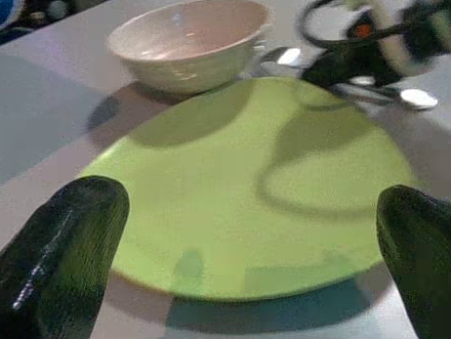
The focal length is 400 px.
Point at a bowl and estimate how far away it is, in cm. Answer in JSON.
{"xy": [184, 48], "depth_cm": 43.8}
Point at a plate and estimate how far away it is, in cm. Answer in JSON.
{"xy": [254, 182], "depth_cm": 27.8}
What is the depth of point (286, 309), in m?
0.20
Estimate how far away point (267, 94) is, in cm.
35.5
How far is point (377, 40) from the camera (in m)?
0.30
